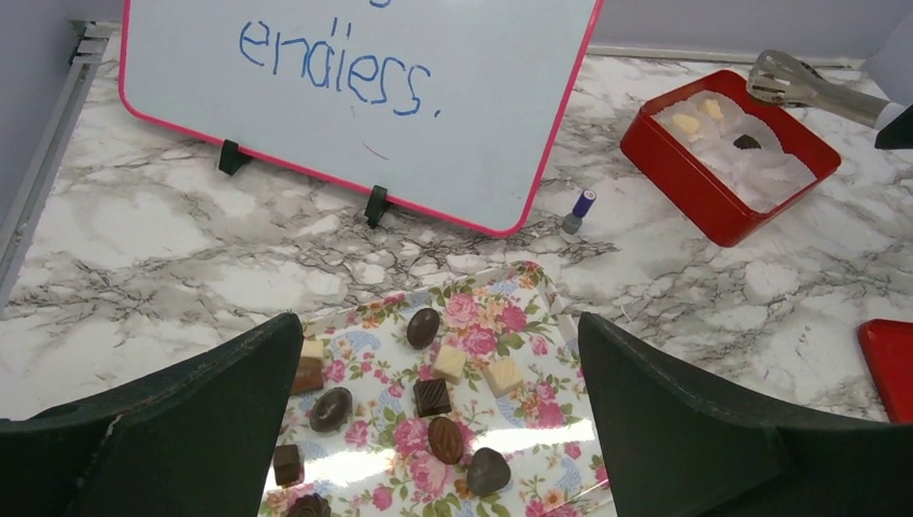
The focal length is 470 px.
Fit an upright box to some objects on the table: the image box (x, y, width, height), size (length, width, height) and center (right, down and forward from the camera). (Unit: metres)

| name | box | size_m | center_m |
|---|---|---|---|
| black stand | [365, 185, 26, 44] | [0.024, 0.017, 0.036] | [-0.077, -0.045, 0.449] |
| black stand | [219, 140, 33, 36] | [0.030, 0.017, 0.033] | [-0.218, -0.095, 0.458] |
| blue marker | [562, 188, 34, 46] | [0.015, 0.015, 0.053] | [0.123, -0.044, 0.472] |

